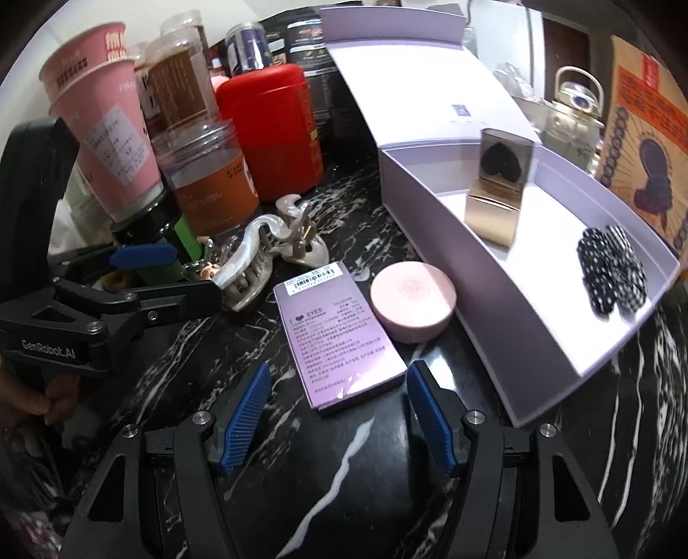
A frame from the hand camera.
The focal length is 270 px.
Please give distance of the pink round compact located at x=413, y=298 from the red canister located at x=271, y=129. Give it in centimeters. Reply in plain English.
They're about 21.2 cm apart.
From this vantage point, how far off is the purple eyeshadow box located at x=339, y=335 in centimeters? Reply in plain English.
About 14.0 cm.
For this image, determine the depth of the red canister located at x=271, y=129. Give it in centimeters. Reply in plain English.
It's 21.9 cm away.
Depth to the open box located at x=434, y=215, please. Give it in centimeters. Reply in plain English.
Approximately 15.1 cm.
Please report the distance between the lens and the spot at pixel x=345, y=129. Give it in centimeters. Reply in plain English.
It's 32.1 cm away.
